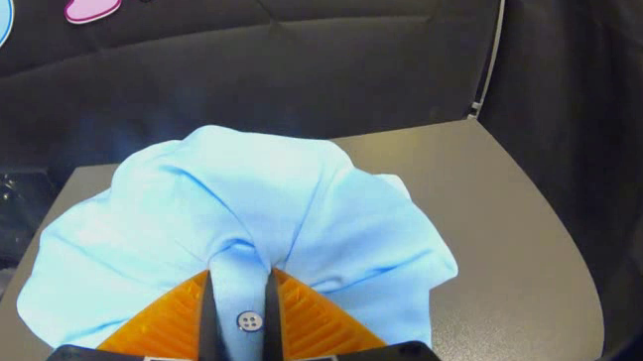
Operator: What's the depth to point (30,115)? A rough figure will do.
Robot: roughly 46 cm
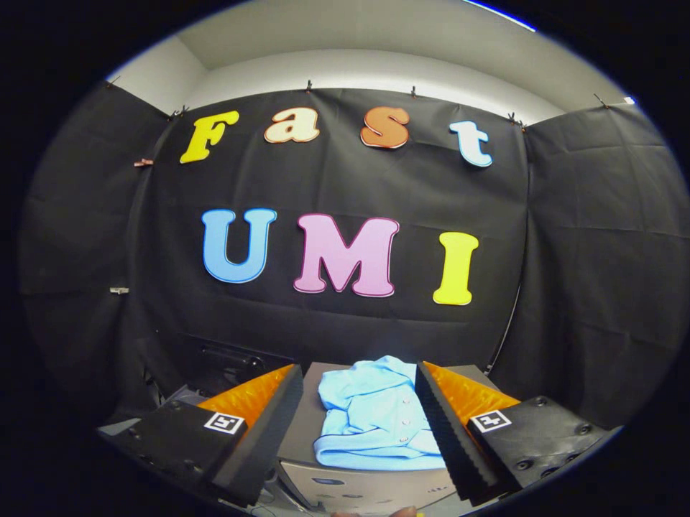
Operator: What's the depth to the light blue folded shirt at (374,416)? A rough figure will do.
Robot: roughly 24 cm
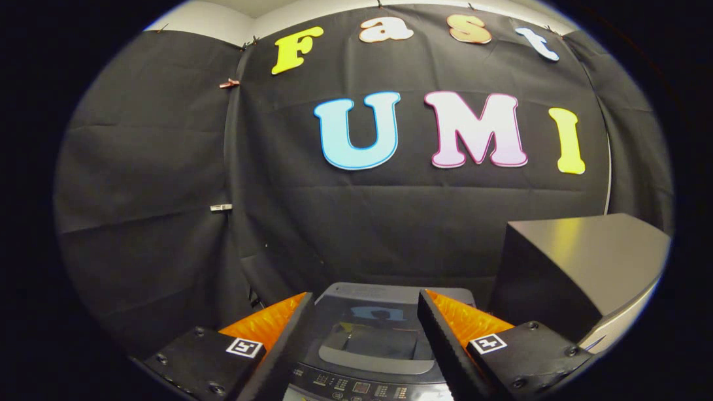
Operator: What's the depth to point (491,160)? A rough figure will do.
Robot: roughly 27 cm
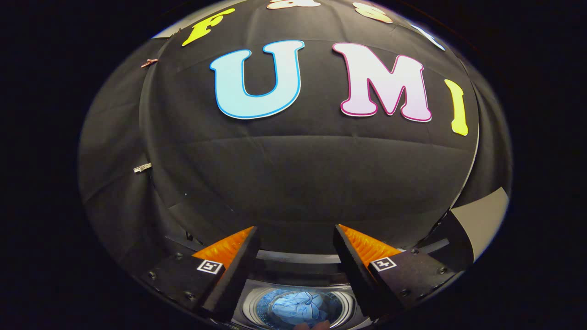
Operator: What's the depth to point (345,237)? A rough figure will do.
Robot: roughly 12 cm
